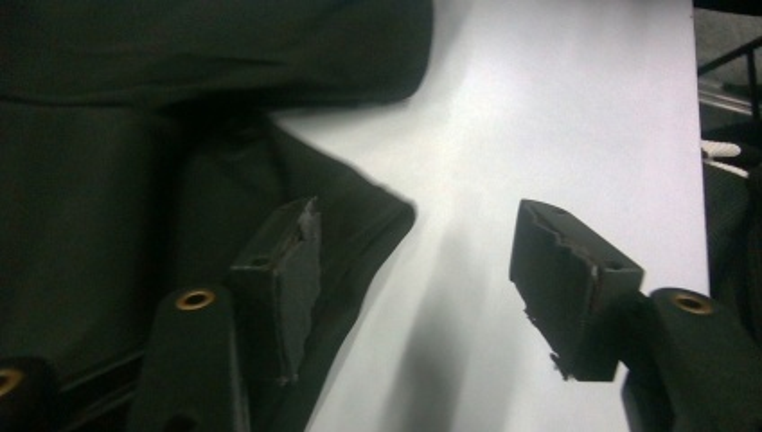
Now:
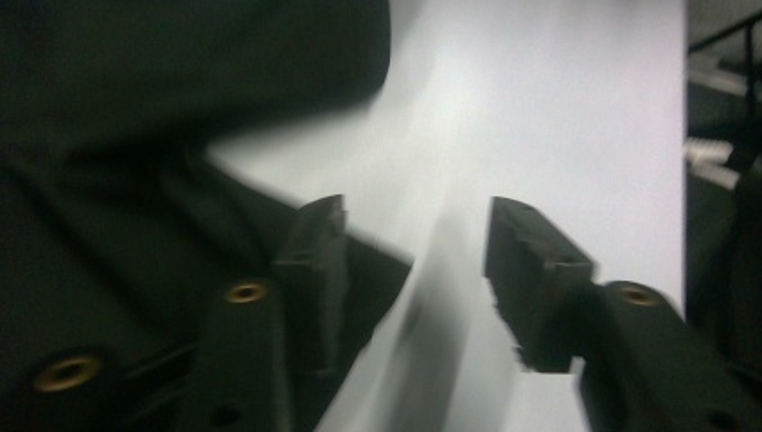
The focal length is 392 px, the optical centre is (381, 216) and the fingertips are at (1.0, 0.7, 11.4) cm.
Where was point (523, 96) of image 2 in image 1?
[549, 97]
